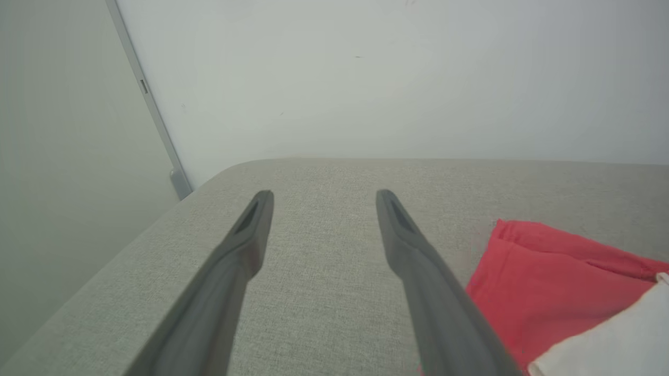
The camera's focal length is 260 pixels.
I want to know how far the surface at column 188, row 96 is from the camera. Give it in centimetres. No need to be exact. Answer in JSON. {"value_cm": 72}
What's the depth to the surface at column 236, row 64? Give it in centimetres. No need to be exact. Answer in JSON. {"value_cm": 64}
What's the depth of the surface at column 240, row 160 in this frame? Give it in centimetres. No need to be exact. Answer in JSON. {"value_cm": 80}
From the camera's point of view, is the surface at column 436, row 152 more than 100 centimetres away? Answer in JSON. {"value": false}
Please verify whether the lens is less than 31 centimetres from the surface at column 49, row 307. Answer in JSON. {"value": false}
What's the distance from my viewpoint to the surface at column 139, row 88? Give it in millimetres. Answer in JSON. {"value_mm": 696}
